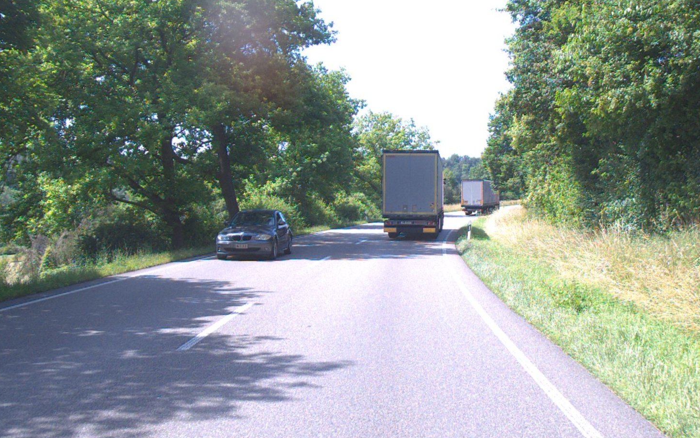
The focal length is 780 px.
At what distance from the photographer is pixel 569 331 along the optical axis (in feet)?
30.2

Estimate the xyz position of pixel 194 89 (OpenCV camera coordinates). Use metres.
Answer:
(-5.15, -4.10, 26.11)

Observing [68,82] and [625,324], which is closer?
[625,324]

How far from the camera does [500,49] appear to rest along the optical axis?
28013 millimetres

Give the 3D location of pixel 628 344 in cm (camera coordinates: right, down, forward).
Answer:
(280, 121, 771)

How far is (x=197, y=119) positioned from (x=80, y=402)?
1874 centimetres

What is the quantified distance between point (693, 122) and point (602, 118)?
2.61 meters

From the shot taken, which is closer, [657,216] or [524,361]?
[524,361]

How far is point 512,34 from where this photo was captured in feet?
86.6

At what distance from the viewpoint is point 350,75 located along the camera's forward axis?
180ft

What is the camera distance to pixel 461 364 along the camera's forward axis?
301 inches

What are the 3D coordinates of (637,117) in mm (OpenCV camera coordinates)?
(6952, -2352, 18420)

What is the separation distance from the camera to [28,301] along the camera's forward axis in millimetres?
13210

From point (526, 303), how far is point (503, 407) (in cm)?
585

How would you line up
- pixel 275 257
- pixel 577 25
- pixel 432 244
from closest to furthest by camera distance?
1. pixel 577 25
2. pixel 275 257
3. pixel 432 244

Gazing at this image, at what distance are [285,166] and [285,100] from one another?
90.1 feet

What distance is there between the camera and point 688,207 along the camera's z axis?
55.2 feet

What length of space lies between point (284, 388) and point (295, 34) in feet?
75.8

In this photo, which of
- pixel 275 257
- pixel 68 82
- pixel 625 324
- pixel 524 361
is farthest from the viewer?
pixel 68 82

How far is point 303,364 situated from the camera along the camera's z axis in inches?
304

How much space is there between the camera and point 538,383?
6.93 metres

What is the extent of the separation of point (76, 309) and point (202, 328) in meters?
3.06

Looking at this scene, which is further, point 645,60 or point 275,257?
point 275,257
